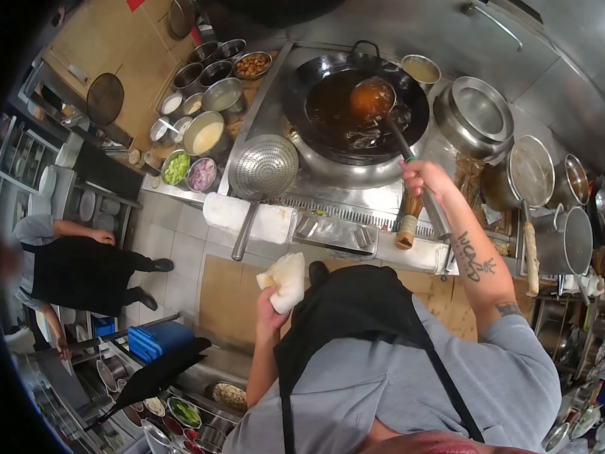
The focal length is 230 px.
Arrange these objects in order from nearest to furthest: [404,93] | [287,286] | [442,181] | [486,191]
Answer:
[442,181]
[287,286]
[404,93]
[486,191]

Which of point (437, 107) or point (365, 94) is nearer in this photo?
point (365, 94)

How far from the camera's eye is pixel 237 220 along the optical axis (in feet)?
2.299

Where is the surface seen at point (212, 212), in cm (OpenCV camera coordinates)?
(-29.6, -4.6, 71.6)

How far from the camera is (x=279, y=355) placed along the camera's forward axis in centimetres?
32.6

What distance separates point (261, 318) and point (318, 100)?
0.644m

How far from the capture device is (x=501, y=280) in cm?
27.7

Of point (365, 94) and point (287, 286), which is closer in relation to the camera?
point (287, 286)

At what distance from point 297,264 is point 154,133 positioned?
2.665ft

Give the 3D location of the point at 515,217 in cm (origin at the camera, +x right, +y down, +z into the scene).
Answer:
(85.5, -3.8, 64.9)

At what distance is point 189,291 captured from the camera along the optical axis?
4.868 ft

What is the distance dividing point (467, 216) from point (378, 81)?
52.1cm

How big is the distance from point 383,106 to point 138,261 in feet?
5.918

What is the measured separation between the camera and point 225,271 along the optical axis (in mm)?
1476

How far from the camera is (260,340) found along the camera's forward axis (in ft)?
1.669

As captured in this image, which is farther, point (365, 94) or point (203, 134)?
point (203, 134)

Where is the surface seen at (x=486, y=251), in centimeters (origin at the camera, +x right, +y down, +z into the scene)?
(31.5, 4.5, 30.8)

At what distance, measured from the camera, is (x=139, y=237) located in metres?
1.497

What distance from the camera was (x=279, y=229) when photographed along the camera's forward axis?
0.690 meters

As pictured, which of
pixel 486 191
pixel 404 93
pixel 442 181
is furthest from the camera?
pixel 486 191

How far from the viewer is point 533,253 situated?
36.9cm

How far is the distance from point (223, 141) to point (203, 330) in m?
1.213

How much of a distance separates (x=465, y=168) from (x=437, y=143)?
0.151 meters
